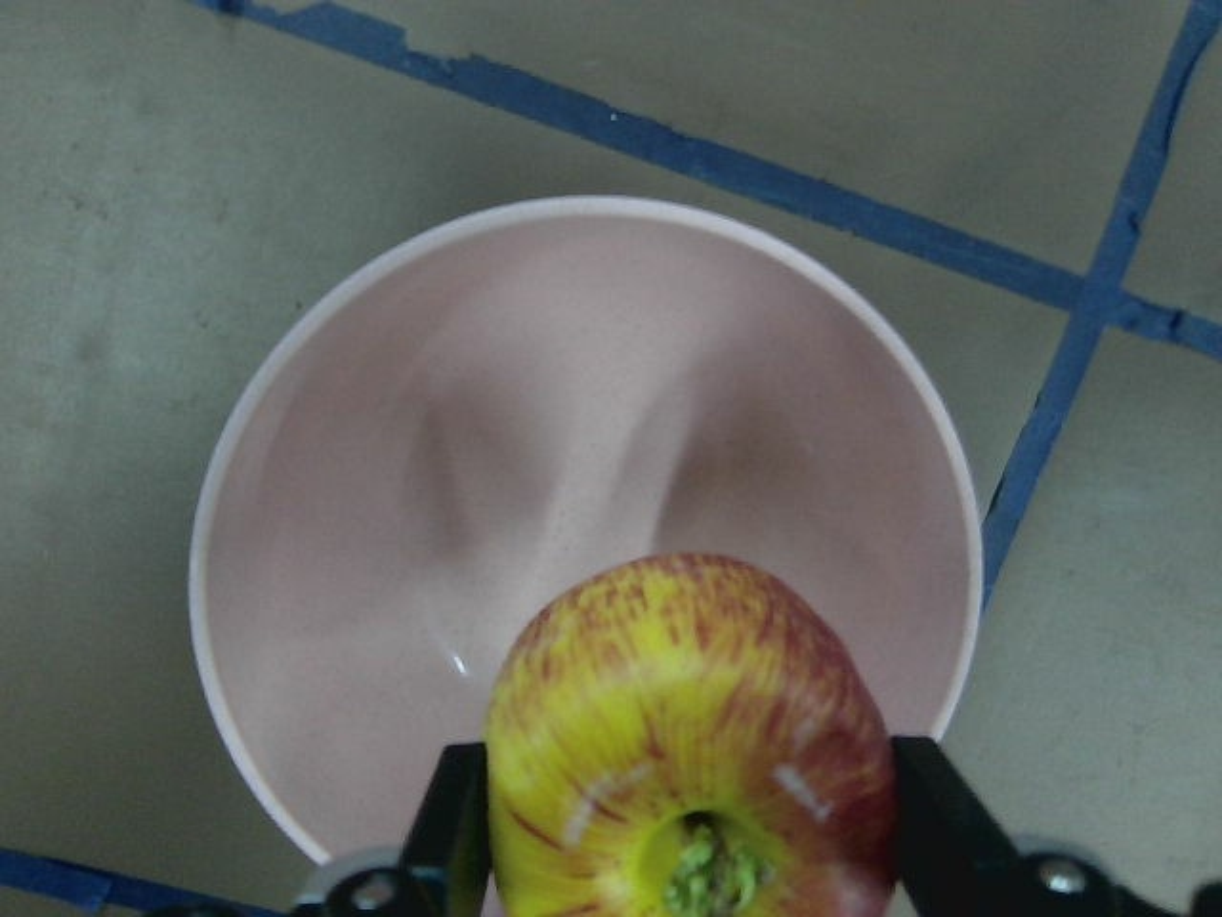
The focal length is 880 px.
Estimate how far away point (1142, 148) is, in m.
0.228
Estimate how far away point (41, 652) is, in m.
0.233
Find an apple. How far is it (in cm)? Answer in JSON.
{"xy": [684, 734], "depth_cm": 13.0}
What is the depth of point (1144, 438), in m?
0.243
